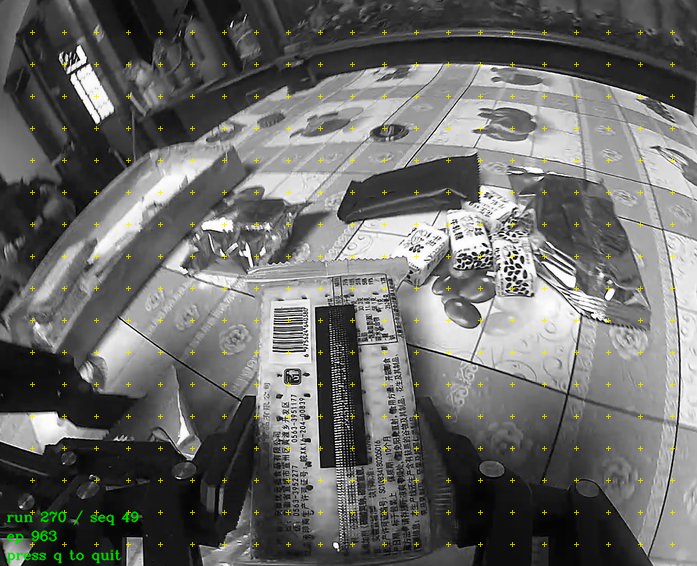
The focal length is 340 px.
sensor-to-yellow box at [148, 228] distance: 24 cm.
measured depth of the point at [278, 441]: 9 cm.
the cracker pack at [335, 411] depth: 10 cm.
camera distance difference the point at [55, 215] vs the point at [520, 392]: 209 cm.
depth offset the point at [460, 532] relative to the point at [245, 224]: -16 cm.
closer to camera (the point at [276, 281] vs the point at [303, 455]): The point at [303, 455].
